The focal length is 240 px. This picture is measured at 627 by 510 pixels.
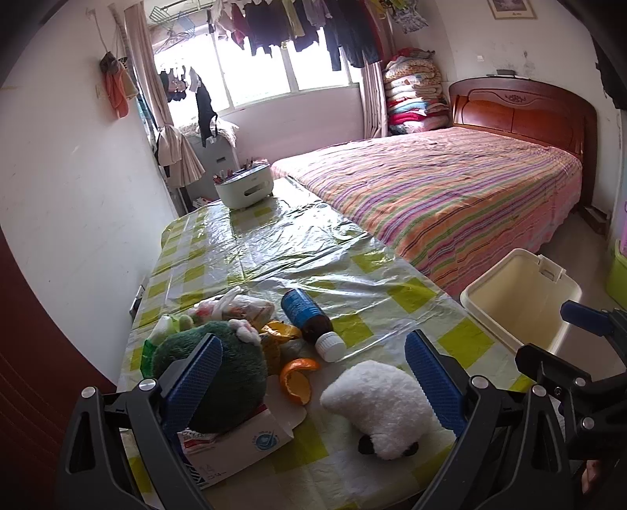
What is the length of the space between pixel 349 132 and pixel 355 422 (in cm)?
321.3

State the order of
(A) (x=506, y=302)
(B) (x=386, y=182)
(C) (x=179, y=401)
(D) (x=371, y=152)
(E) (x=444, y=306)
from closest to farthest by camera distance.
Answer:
(C) (x=179, y=401), (E) (x=444, y=306), (A) (x=506, y=302), (B) (x=386, y=182), (D) (x=371, y=152)

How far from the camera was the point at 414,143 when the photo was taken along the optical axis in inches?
50.61

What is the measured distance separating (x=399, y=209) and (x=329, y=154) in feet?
3.16

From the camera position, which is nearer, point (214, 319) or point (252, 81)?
point (214, 319)

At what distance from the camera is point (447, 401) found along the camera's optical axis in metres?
0.07

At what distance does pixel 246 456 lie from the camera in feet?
0.53

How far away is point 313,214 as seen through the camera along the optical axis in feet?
2.11

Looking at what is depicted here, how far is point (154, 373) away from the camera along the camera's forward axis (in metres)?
0.15

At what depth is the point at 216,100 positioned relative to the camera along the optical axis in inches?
81.22

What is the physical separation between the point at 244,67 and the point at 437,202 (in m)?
2.78

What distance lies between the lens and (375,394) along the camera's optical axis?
0.17 metres

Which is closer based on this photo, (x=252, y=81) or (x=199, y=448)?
(x=199, y=448)

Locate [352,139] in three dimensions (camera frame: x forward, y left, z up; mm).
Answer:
(2815, -507, 1665)

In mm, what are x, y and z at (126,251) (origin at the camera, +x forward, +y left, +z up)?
(747, 754, 59)

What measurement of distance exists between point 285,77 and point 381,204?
8.745 ft

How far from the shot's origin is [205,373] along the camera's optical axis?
0.09 m
